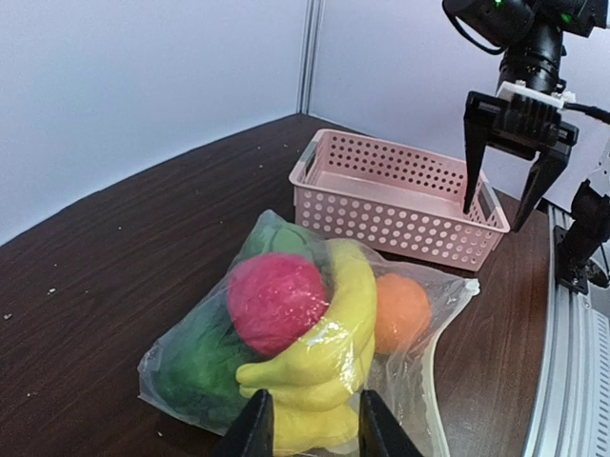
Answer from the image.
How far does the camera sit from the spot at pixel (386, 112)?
77.5 cm

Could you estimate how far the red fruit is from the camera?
19.6 cm

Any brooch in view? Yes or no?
no

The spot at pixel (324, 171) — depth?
58.3 cm

